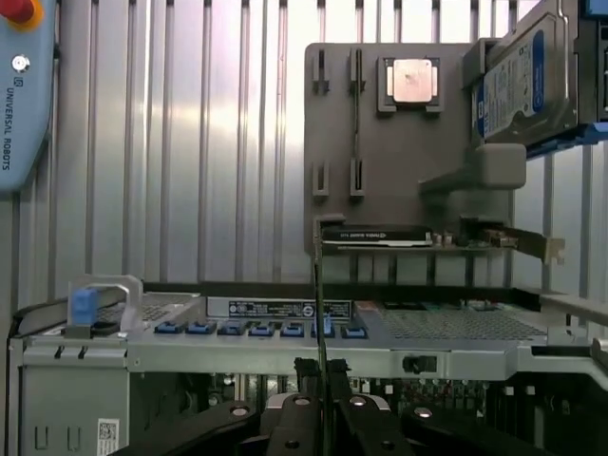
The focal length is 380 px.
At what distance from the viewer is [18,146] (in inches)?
14.06

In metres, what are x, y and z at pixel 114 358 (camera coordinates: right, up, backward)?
(-0.112, -0.075, -0.221)

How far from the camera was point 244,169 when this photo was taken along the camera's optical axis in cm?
38.8

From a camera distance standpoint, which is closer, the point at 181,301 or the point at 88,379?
the point at 88,379

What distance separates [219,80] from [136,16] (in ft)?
0.371

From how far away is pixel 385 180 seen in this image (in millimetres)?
376

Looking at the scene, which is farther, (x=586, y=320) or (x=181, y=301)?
(x=181, y=301)

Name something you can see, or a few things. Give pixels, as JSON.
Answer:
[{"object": "ram", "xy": [320, 313]}]

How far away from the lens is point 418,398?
1.197ft

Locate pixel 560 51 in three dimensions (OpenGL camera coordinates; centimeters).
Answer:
(16.8, 11.8, -24.1)

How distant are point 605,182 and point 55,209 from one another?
1.889 feet

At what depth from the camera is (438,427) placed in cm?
9.3

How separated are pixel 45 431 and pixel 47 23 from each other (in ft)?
1.192

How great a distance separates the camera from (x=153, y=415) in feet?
0.855

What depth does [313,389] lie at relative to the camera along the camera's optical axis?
0.408 ft

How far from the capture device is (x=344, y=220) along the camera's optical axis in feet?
1.144

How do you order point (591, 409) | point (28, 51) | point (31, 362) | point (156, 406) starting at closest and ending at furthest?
point (31, 362) < point (156, 406) < point (591, 409) < point (28, 51)

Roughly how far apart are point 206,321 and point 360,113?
25.6cm
